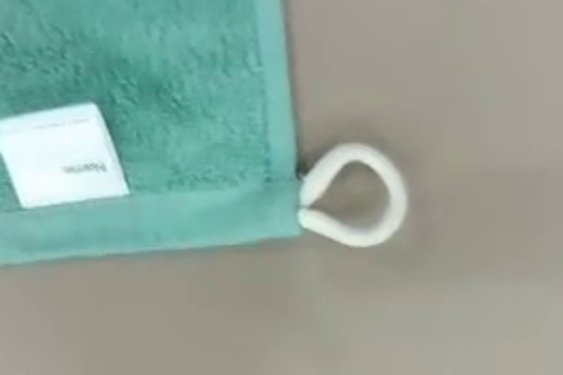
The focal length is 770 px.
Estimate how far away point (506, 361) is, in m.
0.234
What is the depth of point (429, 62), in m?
0.204
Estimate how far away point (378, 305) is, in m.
0.230
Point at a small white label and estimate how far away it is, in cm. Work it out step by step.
Location: (60, 158)
Edge pixels: (8, 167), (115, 147)
Size in the image = √((115 - 8)² + (167 - 147)²) = 109 px
Physical size ≈ 3.3 cm
Depth = focal length · physical size / size in the image = 770 · 3.3 / 109 = 23.3 cm
